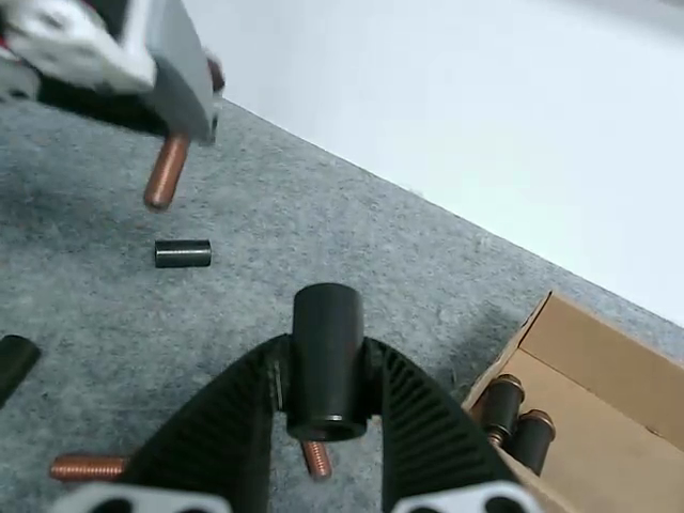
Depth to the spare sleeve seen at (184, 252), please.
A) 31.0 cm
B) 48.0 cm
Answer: A
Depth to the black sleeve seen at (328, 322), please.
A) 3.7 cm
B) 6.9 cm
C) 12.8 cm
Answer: C
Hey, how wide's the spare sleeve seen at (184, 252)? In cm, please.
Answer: 1.8 cm
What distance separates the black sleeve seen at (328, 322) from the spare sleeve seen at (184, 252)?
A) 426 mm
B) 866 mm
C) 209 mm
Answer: C
